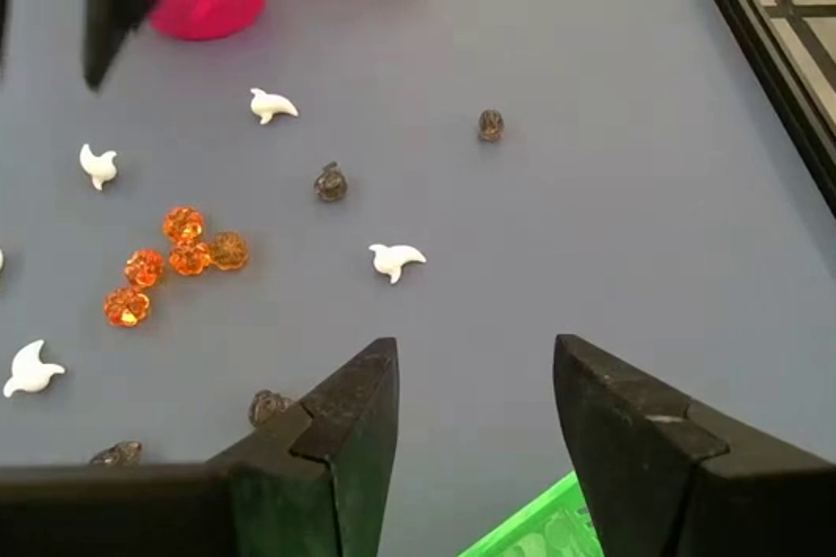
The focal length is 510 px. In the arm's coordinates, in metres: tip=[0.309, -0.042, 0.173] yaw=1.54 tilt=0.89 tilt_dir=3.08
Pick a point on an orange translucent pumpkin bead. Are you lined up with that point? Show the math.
Orange translucent pumpkin bead: at (126, 303)
Going straight down, the gripper lands at: (430, 493)
Offset right in the image ≈ -0.173 m
Offset up in the image ≈ 0.096 m
Image right, in the arm's axes = (cos(yaw), sin(yaw)) = (cos(1.54), sin(1.54)) = (0.031, 1.000)
Image up, in the arm's axes = (-sin(yaw), cos(yaw)) = (-1.000, 0.031)
Move = offset right * image right + offset up * image up = -0.173 * (0.031, 1.000) + 0.096 * (-1.000, 0.031) = (-0.101, -0.170) m
Goal = tip + move = (0.309, -0.042) + (-0.101, -0.170) = (0.208, -0.212) m
Length of the move = sqrt((-0.101)^2 + (-0.170)^2) = 0.198 m
Lined up (within 0.02 m)? 0.198 >= 0.02, so no
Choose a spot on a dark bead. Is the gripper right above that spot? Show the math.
Dark bead: at (331, 185)
Going straight down, the gripper lands at: (430, 493)
Offset right in the image ≈ -0.065 m
Offset up in the image ≈ 0.181 m
Image right, in the arm's axes = (cos(yaw), sin(yaw)) = (cos(1.54), sin(1.54)) = (0.031, 1.000)
Image up, in the arm's axes = (-sin(yaw), cos(yaw)) = (-1.000, 0.031)
Move = offset right * image right + offset up * image up = -0.065 * (0.031, 1.000) + 0.181 * (-1.000, 0.031) = (-0.183, -0.059) m
Goal = tip + move = (0.309, -0.042) + (-0.183, -0.059) = (0.126, -0.101) m
Length of the move = sqrt((-0.183)^2 + (-0.059)^2) = 0.192 m
Lined up (within 0.02 m)? 0.192 >= 0.02, so no
